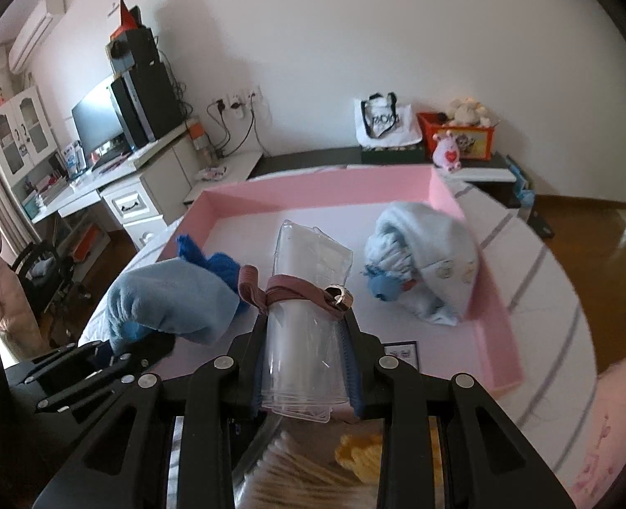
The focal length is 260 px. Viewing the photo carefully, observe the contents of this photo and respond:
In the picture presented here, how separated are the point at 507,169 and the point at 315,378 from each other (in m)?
1.252

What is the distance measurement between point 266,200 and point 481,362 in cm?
27.5

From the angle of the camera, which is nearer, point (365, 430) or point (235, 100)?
point (365, 430)

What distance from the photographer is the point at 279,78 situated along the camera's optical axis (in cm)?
95.0

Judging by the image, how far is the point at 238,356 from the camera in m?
0.082

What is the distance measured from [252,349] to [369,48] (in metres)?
1.207

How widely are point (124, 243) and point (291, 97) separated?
183.1 cm

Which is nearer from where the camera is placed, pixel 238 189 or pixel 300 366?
pixel 300 366

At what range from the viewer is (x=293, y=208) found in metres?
0.302

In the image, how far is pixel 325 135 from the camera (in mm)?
1141

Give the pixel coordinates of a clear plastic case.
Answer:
[304, 356]

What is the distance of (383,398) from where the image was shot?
6.7cm

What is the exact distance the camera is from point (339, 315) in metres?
0.107

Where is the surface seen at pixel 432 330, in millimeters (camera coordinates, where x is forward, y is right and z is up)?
(166, 87, -55)

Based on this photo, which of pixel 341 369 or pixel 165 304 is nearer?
pixel 341 369

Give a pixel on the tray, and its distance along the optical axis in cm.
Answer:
[494, 331], 12.9 cm

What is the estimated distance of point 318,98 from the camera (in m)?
1.009

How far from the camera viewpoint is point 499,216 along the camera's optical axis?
0.231 meters

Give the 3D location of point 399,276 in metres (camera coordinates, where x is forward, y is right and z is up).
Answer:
(0.145, 0.051, -0.013)
